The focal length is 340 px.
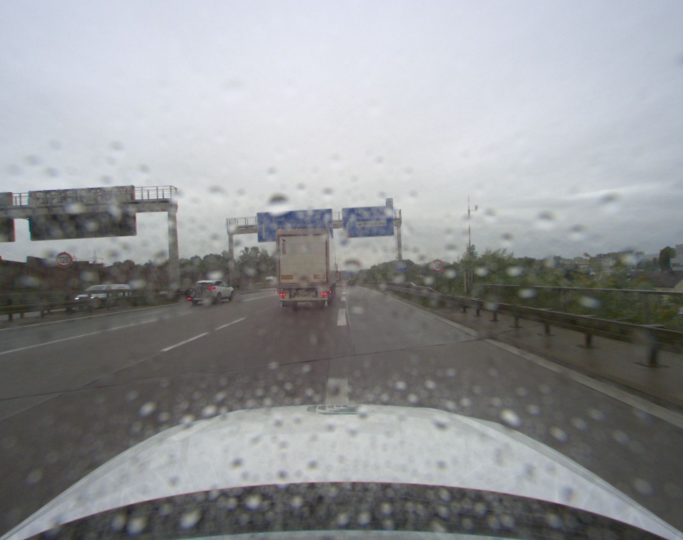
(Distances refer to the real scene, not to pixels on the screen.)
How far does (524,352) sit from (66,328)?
13.5 m

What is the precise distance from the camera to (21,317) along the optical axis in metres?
14.3

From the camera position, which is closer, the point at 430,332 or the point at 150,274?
the point at 430,332

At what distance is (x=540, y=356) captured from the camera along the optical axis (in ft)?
20.7

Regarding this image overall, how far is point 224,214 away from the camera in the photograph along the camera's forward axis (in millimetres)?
38820

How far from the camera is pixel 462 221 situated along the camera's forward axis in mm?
19461

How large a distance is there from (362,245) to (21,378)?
1238 centimetres

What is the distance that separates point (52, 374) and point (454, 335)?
8.28 meters

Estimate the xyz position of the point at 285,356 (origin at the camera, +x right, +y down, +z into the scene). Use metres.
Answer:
(-1.10, 1.68, 6.59)

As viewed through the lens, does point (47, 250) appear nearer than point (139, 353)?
No

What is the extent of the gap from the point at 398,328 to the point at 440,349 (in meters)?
2.88

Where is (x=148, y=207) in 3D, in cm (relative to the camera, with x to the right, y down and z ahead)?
(-1525, -482, 2638)

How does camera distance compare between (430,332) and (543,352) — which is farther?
(430,332)

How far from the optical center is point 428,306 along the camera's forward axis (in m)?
16.1

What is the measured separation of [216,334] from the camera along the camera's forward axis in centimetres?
927

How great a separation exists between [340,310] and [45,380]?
471 inches

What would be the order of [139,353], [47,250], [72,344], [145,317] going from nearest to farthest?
[139,353] < [72,344] < [145,317] < [47,250]

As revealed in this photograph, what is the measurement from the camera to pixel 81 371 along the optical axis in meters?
5.65

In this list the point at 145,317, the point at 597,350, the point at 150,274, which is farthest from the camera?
the point at 150,274

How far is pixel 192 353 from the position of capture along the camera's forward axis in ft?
22.6

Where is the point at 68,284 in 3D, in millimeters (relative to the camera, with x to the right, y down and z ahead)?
(-33096, 1728, 39967)

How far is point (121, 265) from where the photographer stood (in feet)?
163

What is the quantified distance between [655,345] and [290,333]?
721 centimetres
